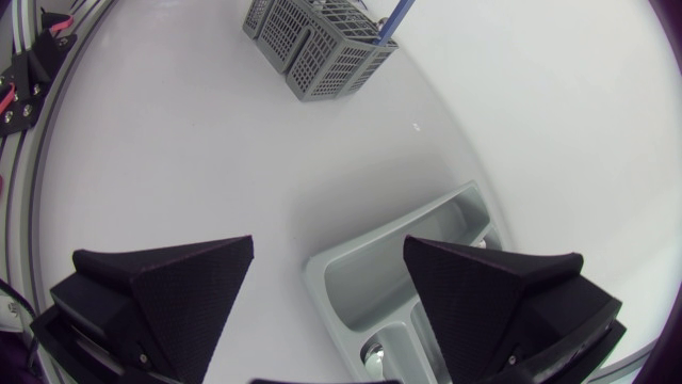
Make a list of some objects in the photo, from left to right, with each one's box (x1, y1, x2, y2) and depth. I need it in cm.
gray plastic cutlery basket: [243, 0, 397, 101]; 27.9 cm
gray cutlery tray: [304, 182, 502, 384]; 24.1 cm

